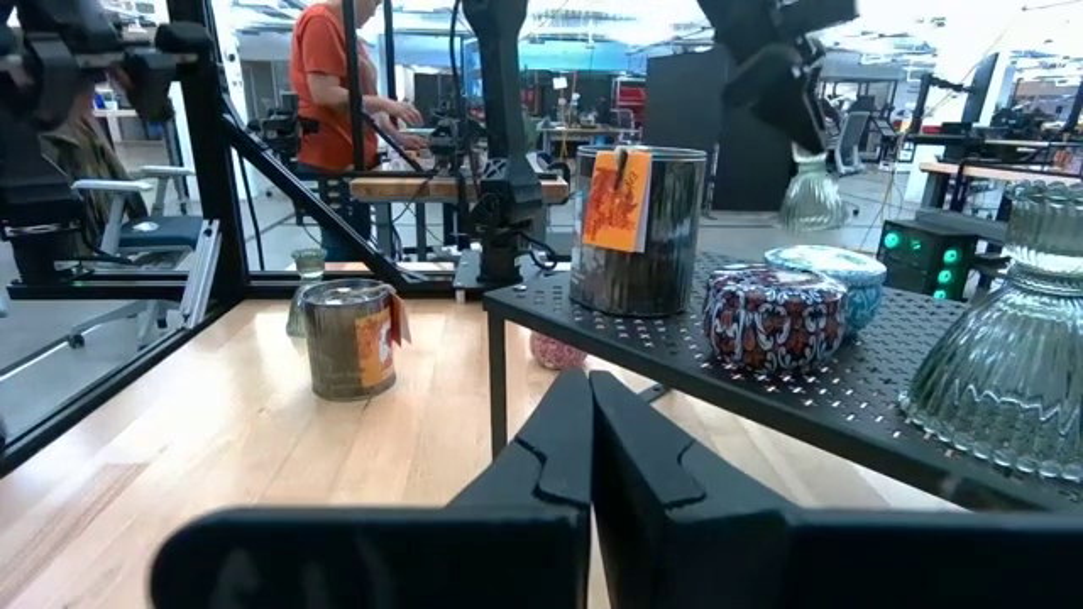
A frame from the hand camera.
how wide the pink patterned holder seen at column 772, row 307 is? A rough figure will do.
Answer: roughly 6 cm
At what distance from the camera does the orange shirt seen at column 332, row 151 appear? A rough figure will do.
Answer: About 196 cm.
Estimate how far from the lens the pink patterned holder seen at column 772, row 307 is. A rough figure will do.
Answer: Estimated at 24 cm.
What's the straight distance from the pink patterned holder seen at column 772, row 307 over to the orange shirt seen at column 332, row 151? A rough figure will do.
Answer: I get 199 cm.
